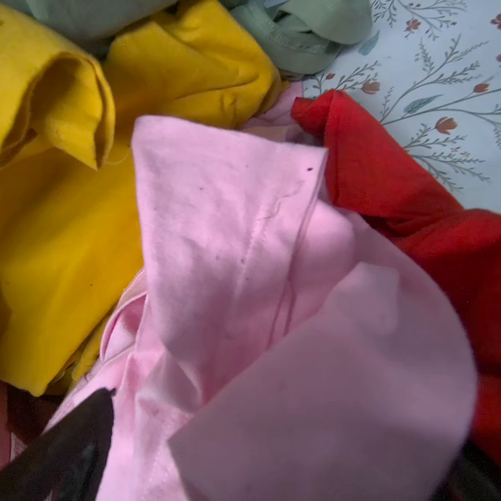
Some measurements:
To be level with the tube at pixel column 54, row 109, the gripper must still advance 2.7 in.
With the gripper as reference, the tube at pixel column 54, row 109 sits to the left.
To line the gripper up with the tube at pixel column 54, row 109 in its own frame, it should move 3.3 in to the left and 3.2 in up.
